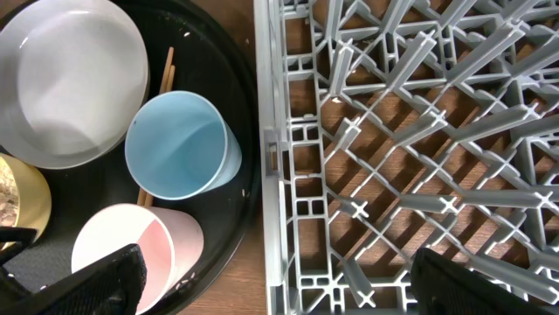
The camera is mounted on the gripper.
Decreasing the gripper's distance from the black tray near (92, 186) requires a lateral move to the left.
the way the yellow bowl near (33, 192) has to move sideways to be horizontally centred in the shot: right.
